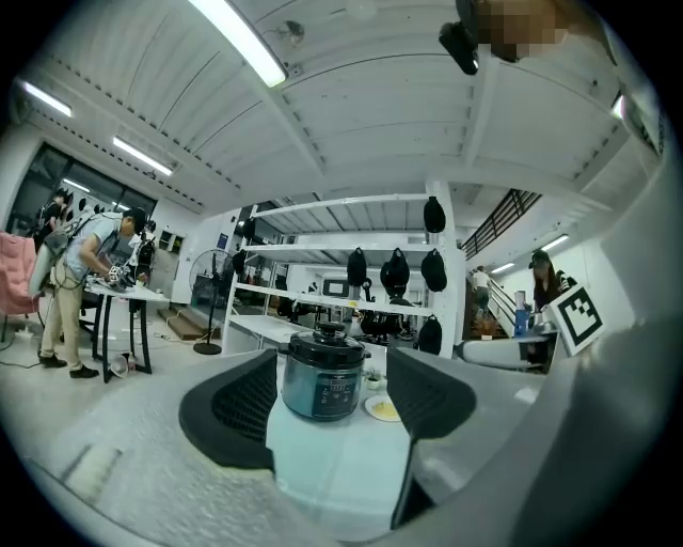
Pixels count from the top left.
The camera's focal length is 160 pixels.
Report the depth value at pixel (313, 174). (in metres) 2.37
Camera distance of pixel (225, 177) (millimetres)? 2485
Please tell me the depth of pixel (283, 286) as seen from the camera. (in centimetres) 321
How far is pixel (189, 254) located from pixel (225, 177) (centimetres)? 221
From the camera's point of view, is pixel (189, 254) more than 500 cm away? no
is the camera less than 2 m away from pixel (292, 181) no
